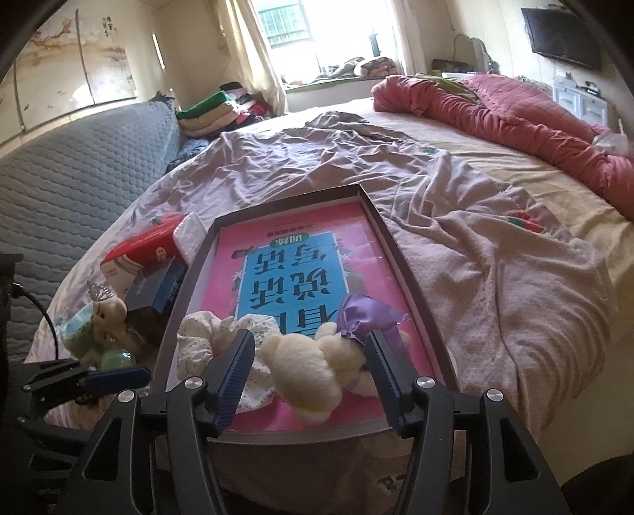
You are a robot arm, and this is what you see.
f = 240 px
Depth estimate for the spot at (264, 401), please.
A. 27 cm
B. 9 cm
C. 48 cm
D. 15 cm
D
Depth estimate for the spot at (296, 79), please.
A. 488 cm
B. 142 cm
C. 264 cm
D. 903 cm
C
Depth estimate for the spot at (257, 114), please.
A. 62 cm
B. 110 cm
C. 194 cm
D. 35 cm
C
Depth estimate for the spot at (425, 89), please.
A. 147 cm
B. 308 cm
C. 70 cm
C
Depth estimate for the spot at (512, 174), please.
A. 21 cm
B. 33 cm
B
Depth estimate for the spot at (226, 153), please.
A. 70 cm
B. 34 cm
A
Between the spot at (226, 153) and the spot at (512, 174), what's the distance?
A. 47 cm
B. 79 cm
B
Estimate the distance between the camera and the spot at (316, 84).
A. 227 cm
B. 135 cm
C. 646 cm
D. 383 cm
A
